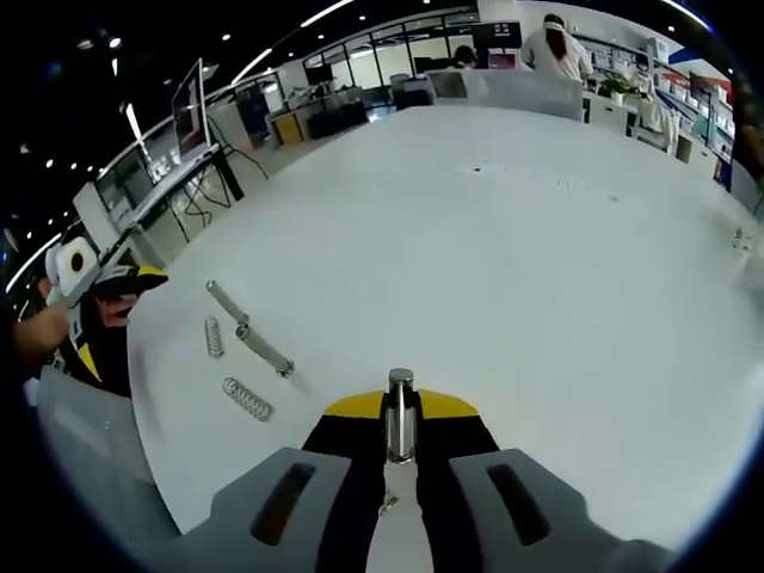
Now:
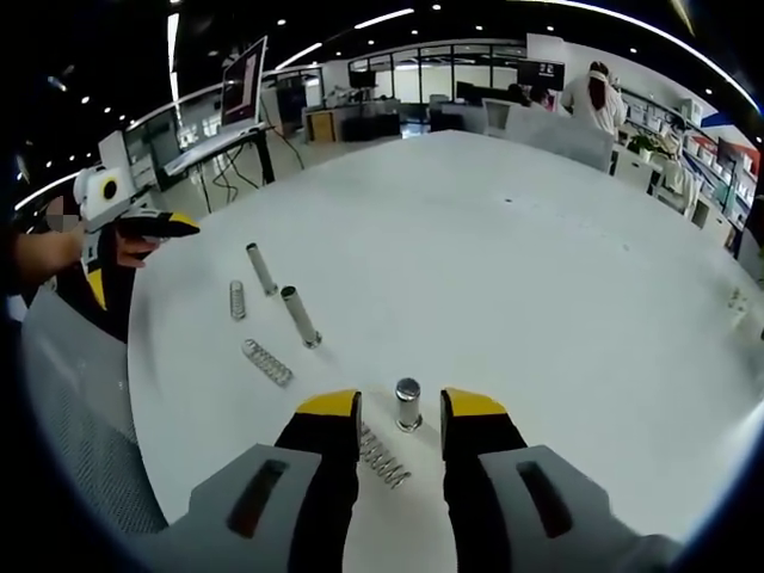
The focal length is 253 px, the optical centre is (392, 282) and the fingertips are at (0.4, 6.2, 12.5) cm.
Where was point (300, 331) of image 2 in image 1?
[270, 363]
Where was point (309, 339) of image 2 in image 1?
[282, 369]
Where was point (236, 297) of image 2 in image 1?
[213, 334]
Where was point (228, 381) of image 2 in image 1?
[217, 422]
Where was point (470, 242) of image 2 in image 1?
[441, 224]
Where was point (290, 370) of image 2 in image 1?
[269, 404]
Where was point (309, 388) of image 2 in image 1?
[291, 418]
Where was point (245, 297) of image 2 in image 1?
[220, 334]
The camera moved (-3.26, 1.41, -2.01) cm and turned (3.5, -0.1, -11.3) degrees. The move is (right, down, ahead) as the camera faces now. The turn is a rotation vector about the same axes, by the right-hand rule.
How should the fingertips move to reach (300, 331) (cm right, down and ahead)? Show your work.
Same point in image 1: (270, 363)
Lens distortion: too large to triangulate
Depth by eye ≈ 18.2 cm
Right of the camera ≈ -7.0 cm
Down from the camera ≈ 3.7 cm
From the fingertips = (right, down, depth) - fingertips = (-7.0, 3.7, 18.2) - (0.4, 6.2, 12.5) = (-7.4, -2.5, 5.7) cm
Between the fingers? no
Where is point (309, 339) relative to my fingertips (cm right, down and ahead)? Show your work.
Same point in image 1: (282, 369)
Lens distortion: too large to triangulate
Depth by eye ≈ 19.0 cm
Right of the camera ≈ -6.5 cm
Down from the camera ≈ 4.5 cm
From the fingertips = (right, down, depth) - fingertips = (-6.5, 4.5, 19.0) - (0.4, 6.2, 12.5) = (-6.9, -1.7, 6.5) cm
Between the fingers? no
